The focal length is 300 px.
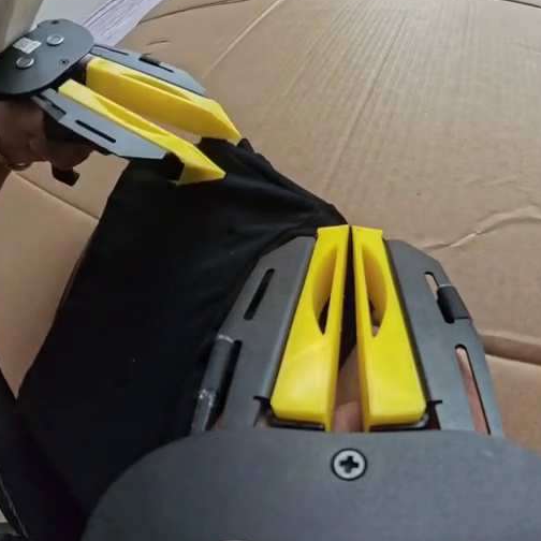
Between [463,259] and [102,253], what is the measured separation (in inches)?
13.22

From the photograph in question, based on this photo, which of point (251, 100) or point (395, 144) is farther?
point (251, 100)

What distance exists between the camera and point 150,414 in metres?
0.21

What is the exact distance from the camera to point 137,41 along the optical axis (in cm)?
60.2

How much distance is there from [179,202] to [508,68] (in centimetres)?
38.0

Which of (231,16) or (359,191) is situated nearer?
(359,191)

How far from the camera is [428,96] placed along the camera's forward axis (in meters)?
0.24

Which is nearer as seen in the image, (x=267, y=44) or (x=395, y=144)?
(x=395, y=144)

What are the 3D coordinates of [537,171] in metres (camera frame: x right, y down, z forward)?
(0.217, -0.079, 0.171)

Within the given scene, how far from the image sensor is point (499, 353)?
0.15 meters

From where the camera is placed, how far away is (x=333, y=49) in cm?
31.3

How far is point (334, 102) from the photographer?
0.912ft

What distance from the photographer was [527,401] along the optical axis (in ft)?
0.45

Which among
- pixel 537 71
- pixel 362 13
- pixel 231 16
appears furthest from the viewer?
pixel 231 16

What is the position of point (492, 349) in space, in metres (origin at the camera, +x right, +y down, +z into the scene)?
(0.140, 0.057, 0.156)

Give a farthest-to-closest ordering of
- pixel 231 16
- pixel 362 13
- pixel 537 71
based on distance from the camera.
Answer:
pixel 231 16 → pixel 362 13 → pixel 537 71

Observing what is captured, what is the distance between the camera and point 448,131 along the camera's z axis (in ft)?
0.71

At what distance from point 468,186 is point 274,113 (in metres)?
0.22

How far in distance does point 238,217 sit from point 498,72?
0.32 m

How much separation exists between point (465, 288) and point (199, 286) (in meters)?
0.20

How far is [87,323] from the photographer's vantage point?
27.7 centimetres

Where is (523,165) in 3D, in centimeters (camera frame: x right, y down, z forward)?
(20.7, -8.5, 17.8)

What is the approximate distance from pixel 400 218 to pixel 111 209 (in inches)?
11.76
